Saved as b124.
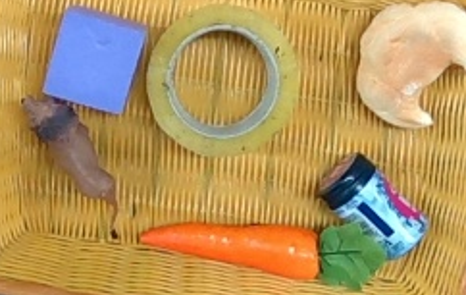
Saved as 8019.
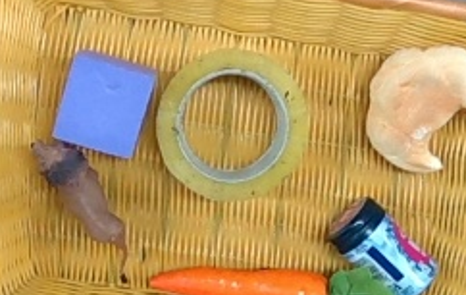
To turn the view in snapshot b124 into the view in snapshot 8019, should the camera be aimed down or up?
up
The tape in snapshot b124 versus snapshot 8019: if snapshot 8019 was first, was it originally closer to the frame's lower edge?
yes
